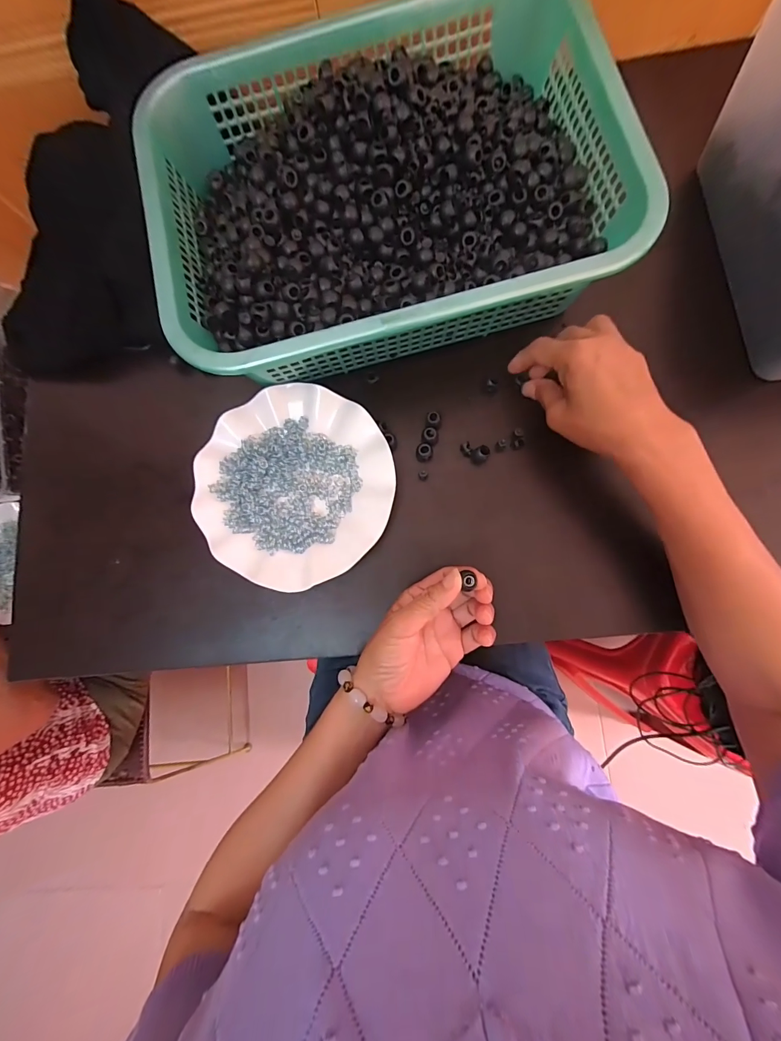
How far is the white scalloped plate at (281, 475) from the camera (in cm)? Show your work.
Endpoints: (293, 383), (293, 593)
Physical size ~ 19.9 cm
Size in pixels = 593 - 383 = 210 px
Focal length ~ 380 px
Distance = focal length * physical size / size in pixels = 380 * 19.9 / 210 = 36.0 cm
